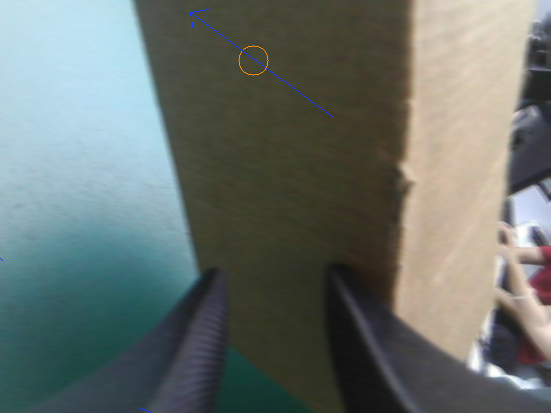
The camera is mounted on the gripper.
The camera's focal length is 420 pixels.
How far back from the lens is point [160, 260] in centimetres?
Roughly 39.5 cm.
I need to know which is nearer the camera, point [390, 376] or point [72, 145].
Point [390, 376].
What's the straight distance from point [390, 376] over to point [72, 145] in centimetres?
Roughly 38.0 cm.
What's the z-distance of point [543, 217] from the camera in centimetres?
Roughly 232.6 cm.
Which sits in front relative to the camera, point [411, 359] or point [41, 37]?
Point [411, 359].
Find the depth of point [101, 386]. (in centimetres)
Roughly 6.5 cm.
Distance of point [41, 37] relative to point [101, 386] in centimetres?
Roughly 43.5 cm.
